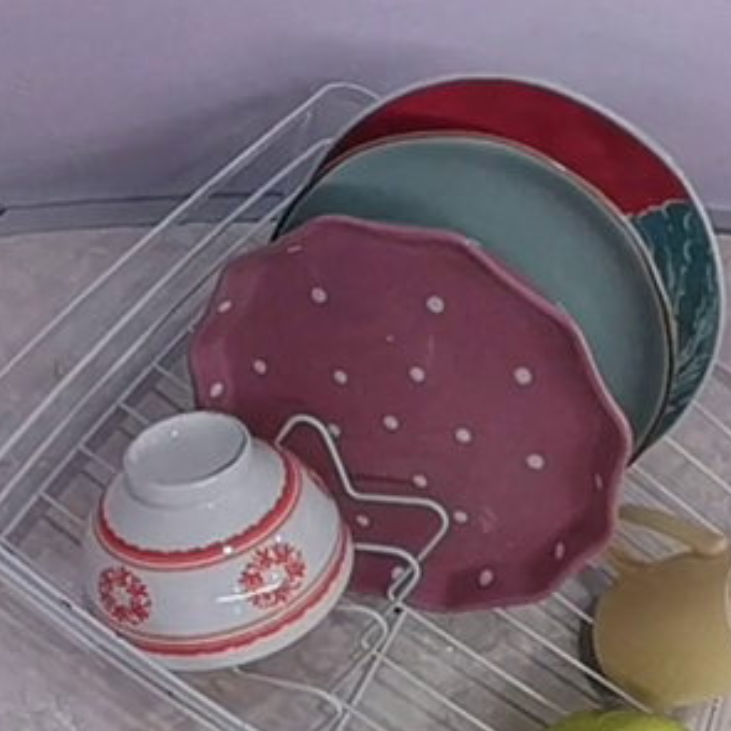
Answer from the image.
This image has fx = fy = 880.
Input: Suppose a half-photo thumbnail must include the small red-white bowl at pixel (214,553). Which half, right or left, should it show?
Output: left
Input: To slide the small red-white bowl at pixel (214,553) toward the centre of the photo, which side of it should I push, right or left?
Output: left
